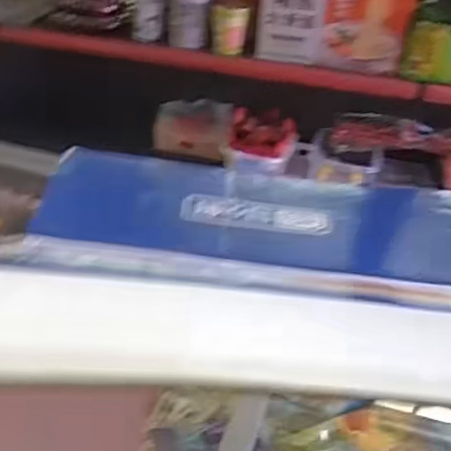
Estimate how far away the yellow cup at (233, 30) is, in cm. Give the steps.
Edge pixels: (230, 7), (230, 56)
Physical size ≈ 13.5 cm
Size in the image = 56 - 7 = 49 px
Focal length ≈ 600 px
Depth = focal length × physical size / size in the image = 600 × 13.5 / 49 = 165.3 cm
